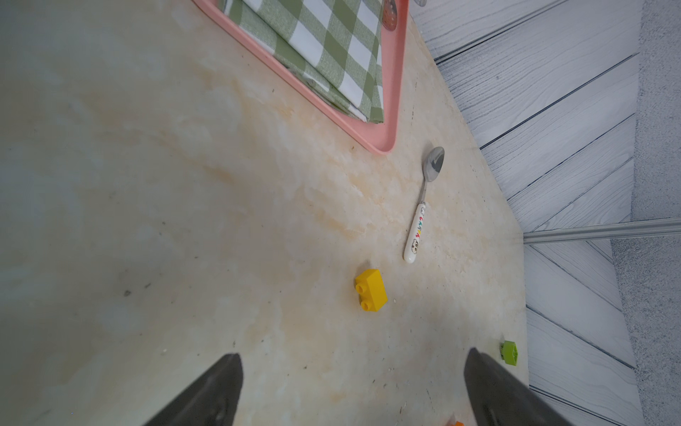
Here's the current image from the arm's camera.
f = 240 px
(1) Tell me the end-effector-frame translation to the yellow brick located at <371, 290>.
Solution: 0.8 inches right; 2.3 inches down; 4.2 inches forward
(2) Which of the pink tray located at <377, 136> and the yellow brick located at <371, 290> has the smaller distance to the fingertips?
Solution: the yellow brick
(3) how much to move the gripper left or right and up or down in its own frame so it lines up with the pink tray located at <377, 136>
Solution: 1.3 inches right; 2.0 inches up
